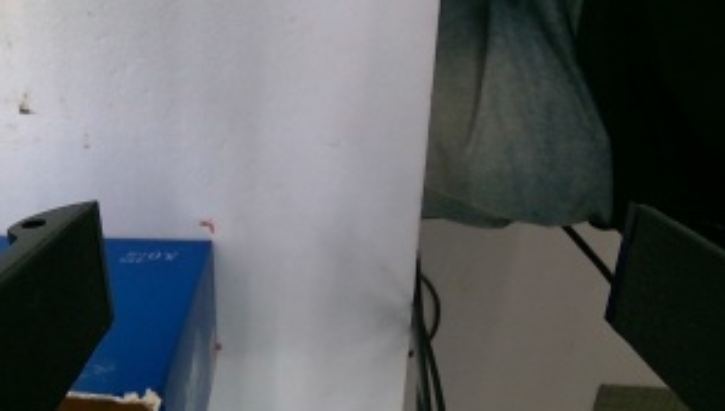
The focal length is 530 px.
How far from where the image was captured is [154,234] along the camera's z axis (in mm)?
345

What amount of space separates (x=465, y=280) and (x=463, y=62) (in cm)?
69.0

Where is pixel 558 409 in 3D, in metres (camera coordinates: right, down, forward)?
(0.422, 0.445, 1.185)

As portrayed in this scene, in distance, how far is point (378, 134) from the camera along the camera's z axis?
0.346m

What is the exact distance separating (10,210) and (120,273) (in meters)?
0.103

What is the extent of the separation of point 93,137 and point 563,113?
0.330m

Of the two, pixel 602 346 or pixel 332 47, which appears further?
pixel 602 346

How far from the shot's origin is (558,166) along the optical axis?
420mm

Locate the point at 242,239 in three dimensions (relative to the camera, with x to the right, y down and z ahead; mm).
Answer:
(-83, 23, 356)

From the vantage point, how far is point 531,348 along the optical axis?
1119 mm

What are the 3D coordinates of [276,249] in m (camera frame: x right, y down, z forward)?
(-0.060, 0.030, 0.361)

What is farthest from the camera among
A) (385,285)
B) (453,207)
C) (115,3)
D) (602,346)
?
(602,346)

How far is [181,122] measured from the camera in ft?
1.068

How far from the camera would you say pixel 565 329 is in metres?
1.115

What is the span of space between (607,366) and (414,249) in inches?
38.24

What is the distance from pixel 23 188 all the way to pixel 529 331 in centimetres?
99.4

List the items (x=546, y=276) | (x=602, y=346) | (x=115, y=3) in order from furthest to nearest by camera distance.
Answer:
(x=602, y=346) → (x=546, y=276) → (x=115, y=3)

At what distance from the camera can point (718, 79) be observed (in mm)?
322

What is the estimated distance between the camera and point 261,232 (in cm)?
35.6

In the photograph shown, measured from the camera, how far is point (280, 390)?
0.398m

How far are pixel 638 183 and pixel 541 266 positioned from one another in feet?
2.215

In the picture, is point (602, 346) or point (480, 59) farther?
point (602, 346)

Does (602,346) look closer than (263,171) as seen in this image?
No
